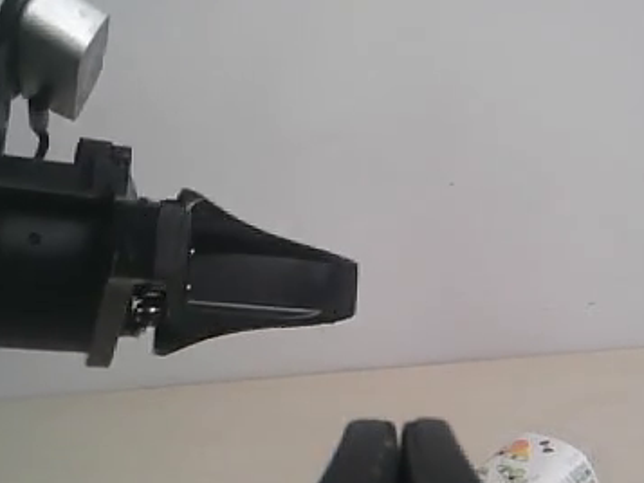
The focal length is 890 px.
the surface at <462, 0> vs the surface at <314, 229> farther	the surface at <314, 229>
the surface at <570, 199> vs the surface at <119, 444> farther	the surface at <119, 444>
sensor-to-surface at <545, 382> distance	69.7 centimetres
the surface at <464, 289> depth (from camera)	74.7 centimetres
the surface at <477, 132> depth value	69.0 centimetres
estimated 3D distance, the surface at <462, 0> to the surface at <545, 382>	30.4 centimetres
